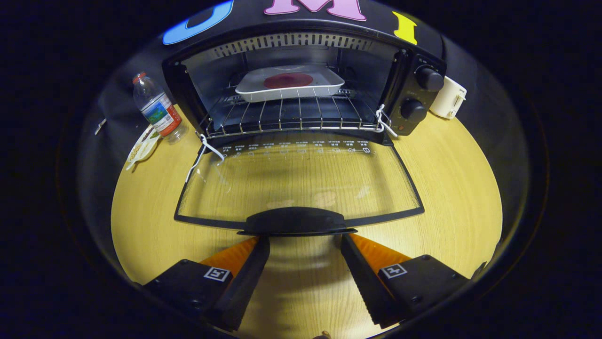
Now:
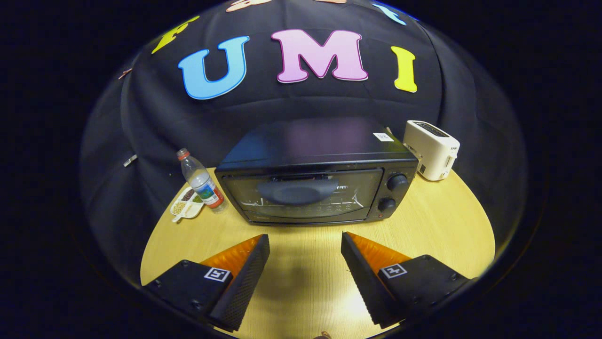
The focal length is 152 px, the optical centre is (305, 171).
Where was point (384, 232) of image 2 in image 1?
[405, 158]
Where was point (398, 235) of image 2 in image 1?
[421, 165]
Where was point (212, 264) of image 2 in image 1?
on the gripper
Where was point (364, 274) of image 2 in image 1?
on the gripper
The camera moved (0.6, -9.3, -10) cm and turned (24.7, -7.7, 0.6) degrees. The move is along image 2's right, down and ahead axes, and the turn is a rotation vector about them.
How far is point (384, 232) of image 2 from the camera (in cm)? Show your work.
Match in image 1: (405, 158)
Lens distortion: too large to triangulate
Estimated depth ≈ 26.0 cm
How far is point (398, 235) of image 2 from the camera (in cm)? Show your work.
Match in image 1: (421, 165)
Lens distortion: too large to triangulate
Estimated depth ≈ 24.6 cm
